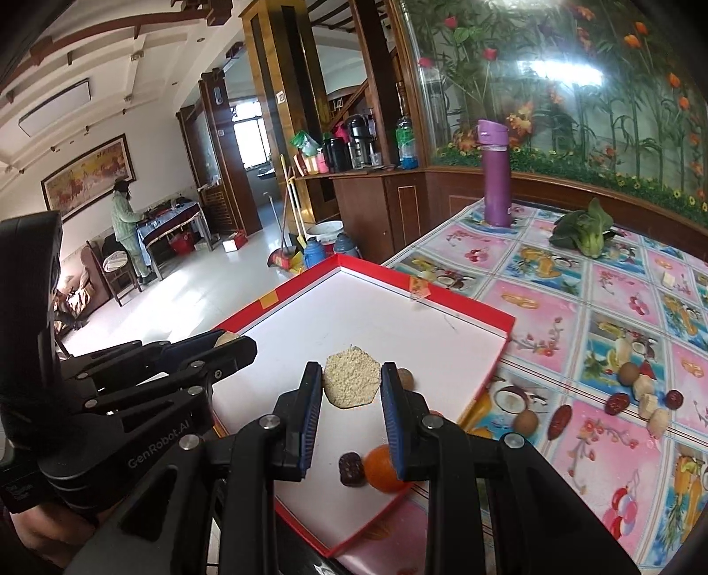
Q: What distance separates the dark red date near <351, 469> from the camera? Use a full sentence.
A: The distance from the camera to the dark red date near <351, 469> is 0.16 meters.
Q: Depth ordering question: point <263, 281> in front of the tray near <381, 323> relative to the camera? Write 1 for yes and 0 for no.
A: 0
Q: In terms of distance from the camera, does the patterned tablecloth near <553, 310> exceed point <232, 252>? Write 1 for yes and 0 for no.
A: 0
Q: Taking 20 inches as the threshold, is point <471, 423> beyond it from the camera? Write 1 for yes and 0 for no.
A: 0
